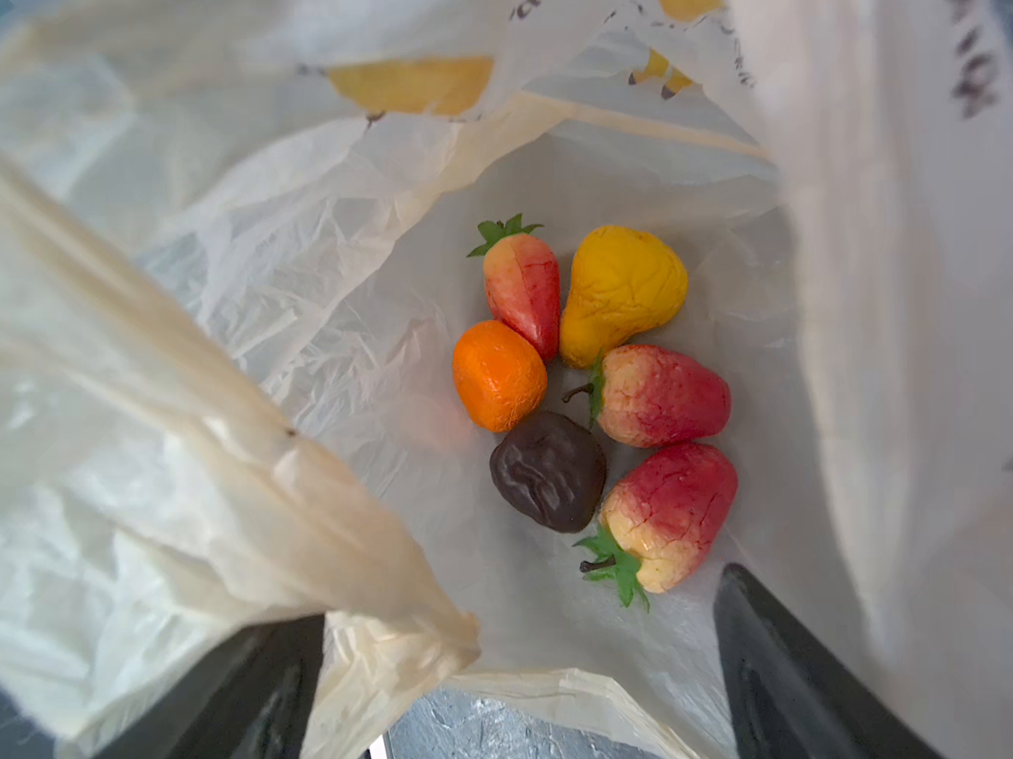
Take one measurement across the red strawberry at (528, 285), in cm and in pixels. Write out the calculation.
Physical size: about 4.4 cm
Edges: (488, 302), (558, 273)
Size in the image = sqrt((558 - 488)^2 + (302 - 273)^2) = 76 px
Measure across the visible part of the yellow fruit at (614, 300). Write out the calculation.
Physical size: about 5.9 cm
Edges: (570, 291), (676, 313)
Size in the image = sqrt((676 - 570)^2 + (313 - 291)^2) = 108 px
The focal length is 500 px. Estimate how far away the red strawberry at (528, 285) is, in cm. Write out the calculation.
Distance from the camera = focal length * physical size / size in the image = 500 * 4.4 / 76 = 28.9 cm
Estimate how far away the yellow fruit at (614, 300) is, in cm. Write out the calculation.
Distance from the camera = focal length * physical size / size in the image = 500 * 5.9 / 108 = 27.3 cm
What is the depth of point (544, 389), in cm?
27.1
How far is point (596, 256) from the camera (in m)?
0.269
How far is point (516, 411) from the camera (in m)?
0.262
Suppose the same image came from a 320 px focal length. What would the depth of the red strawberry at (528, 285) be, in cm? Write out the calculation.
Distance from the camera = focal length * physical size / size in the image = 320 * 4.4 / 76 = 18.5 cm
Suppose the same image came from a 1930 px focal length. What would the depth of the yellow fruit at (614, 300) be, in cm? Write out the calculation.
Distance from the camera = focal length * physical size / size in the image = 1930 * 5.9 / 108 = 105.4 cm
